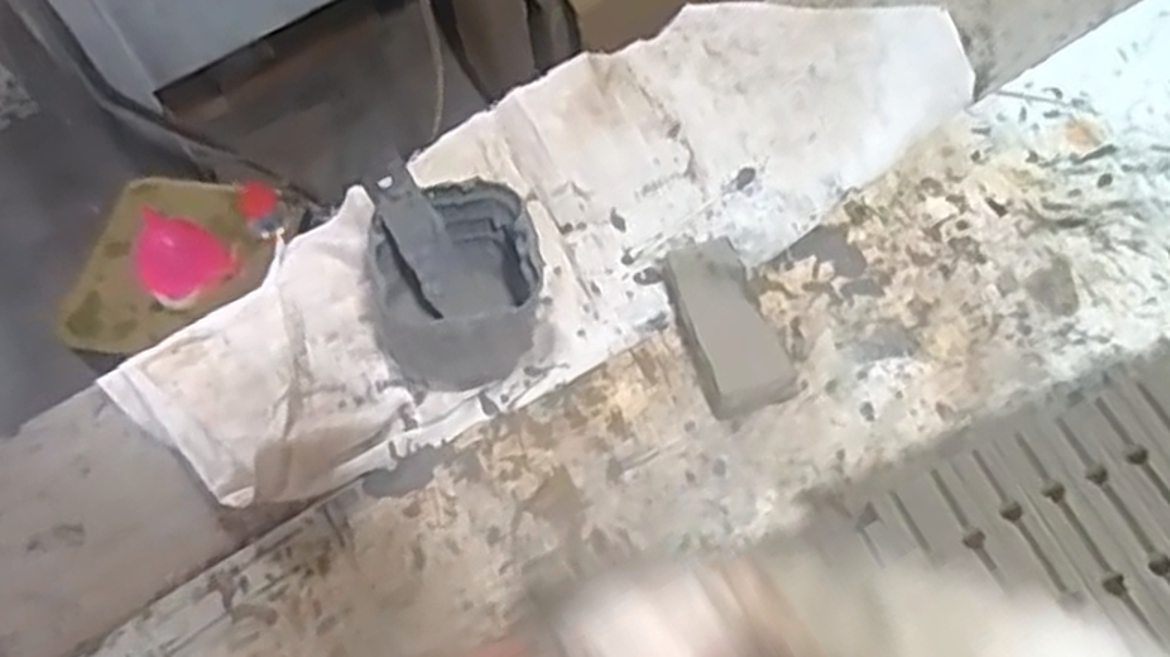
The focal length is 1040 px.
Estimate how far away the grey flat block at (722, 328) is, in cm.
41.6
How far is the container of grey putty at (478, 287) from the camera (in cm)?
40.7
